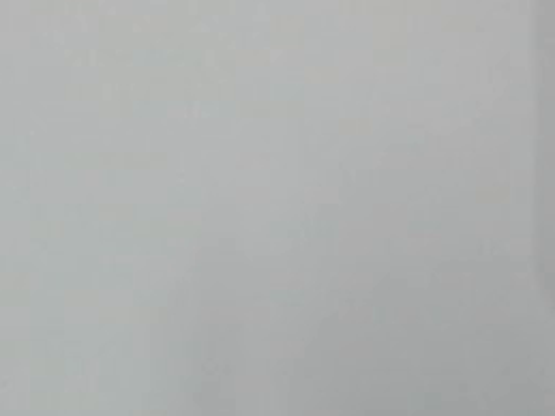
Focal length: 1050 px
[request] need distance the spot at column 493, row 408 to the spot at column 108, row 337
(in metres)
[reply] 0.142m
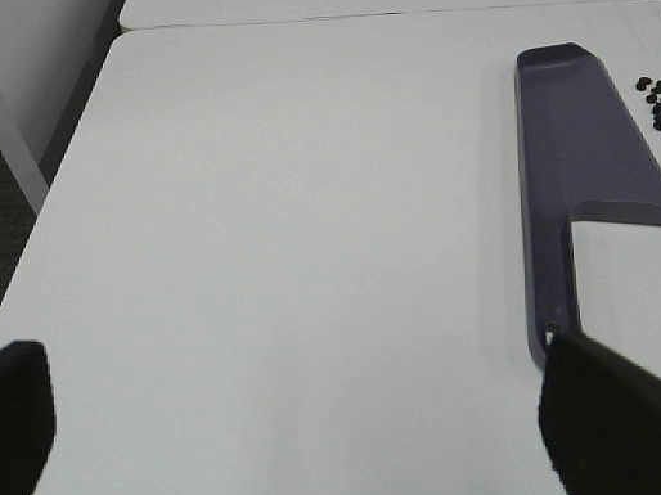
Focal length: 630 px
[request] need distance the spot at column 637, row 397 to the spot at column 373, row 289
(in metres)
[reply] 0.346m
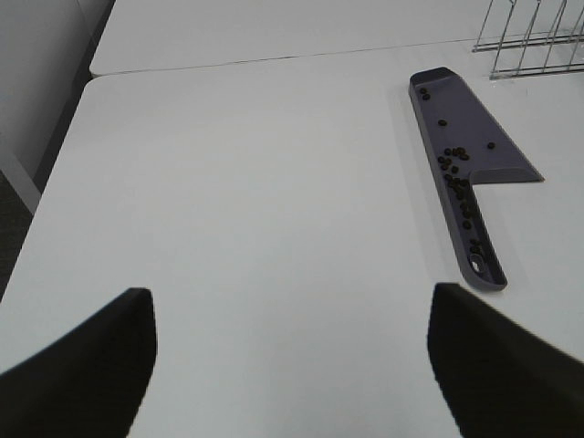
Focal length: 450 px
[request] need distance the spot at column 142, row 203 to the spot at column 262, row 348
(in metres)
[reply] 0.212m
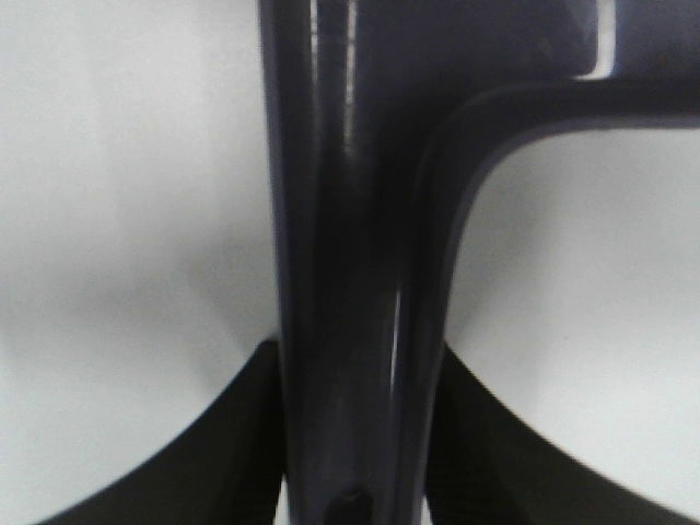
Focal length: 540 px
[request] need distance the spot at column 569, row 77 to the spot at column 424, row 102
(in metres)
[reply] 0.029m
